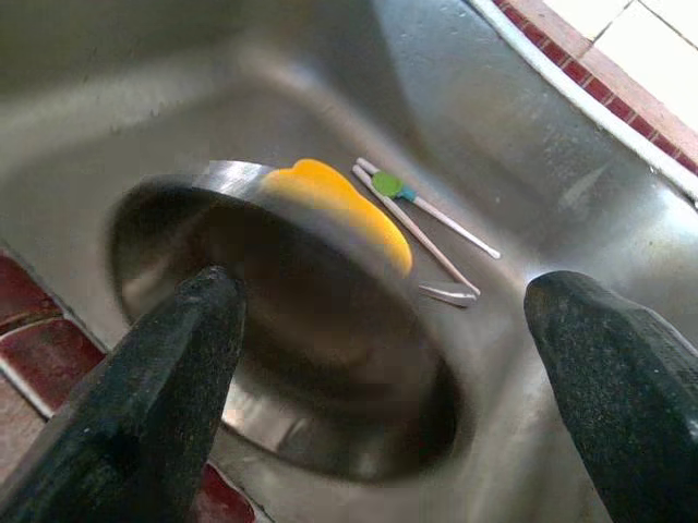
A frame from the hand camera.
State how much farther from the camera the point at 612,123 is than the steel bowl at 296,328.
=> 10.2 cm
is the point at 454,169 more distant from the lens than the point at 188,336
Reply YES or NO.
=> YES
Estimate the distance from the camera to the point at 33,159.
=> 26.6 cm
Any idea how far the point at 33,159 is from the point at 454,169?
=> 29.4 cm
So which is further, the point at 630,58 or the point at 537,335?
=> the point at 630,58
